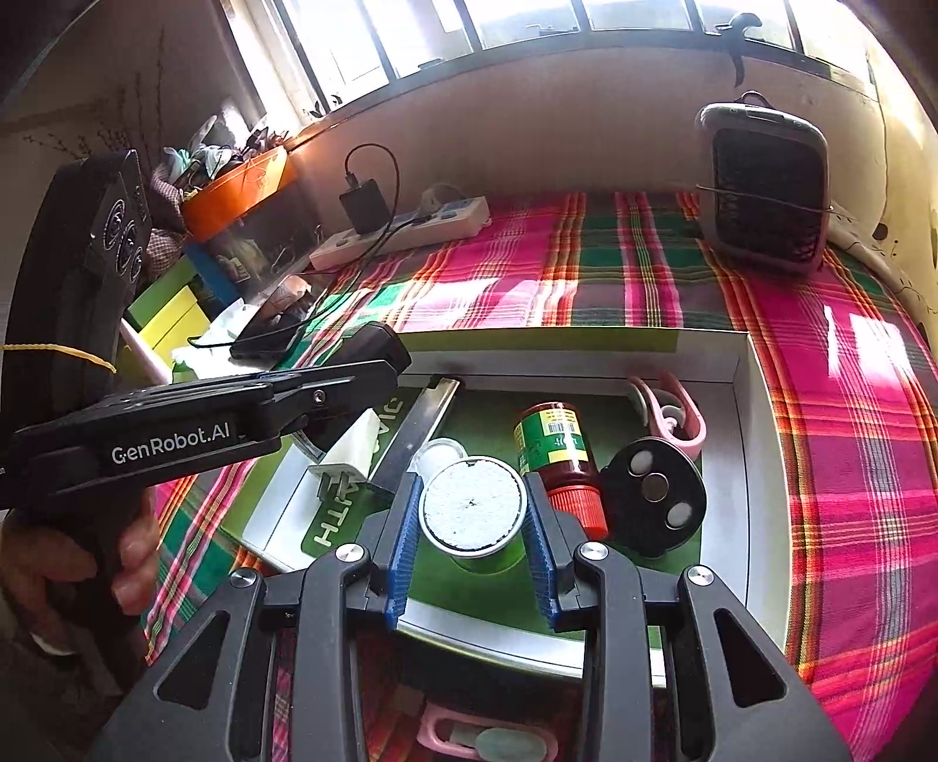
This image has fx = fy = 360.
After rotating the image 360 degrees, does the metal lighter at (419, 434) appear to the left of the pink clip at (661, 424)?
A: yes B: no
A
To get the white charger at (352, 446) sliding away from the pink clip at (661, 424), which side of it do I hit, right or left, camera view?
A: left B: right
B
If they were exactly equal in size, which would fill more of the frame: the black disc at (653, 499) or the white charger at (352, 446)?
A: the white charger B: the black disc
B
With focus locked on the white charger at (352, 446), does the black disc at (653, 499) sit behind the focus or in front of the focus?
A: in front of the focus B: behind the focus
A
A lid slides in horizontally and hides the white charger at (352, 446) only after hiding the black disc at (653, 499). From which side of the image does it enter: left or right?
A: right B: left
A
